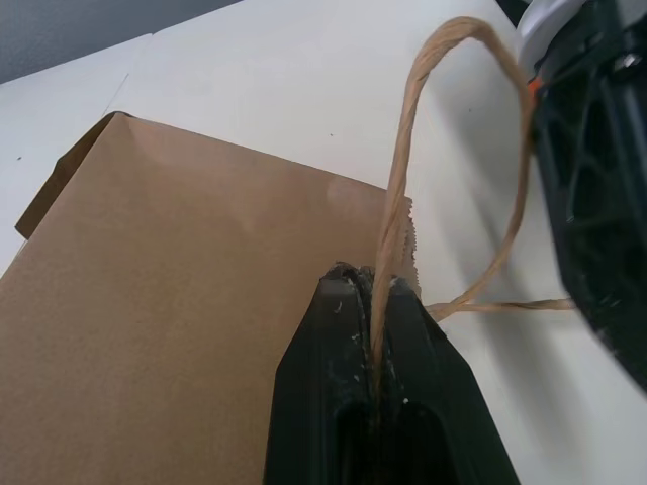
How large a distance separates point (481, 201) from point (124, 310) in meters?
0.17

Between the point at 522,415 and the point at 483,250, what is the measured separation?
0.07m

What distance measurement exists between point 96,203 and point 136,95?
36.1 cm

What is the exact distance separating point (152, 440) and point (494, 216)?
0.556ft

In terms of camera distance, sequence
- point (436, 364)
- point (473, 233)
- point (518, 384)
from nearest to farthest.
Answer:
point (436, 364) → point (518, 384) → point (473, 233)

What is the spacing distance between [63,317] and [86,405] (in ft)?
0.08

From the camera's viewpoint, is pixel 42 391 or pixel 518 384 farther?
pixel 518 384

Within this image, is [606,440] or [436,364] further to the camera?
[606,440]

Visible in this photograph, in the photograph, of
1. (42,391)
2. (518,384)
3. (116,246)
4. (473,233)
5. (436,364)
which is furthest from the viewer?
(473,233)

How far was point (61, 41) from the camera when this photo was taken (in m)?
0.61

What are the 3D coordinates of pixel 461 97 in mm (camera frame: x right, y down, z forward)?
(86, -93, 250)

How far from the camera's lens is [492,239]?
0.605 ft

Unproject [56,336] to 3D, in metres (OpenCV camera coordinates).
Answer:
(-0.065, 0.022, 0.095)

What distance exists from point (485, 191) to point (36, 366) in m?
0.19

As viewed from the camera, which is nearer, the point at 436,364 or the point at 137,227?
the point at 436,364

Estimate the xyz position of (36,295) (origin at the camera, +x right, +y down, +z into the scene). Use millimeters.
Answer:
(-73, 13, 100)

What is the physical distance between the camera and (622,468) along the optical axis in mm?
124

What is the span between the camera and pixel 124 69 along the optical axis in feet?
1.58

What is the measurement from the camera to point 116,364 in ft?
0.31

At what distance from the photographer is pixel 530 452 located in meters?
0.13

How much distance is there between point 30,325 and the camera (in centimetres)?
9.6

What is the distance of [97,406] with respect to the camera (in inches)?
3.47

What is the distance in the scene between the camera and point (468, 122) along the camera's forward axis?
0.772 feet
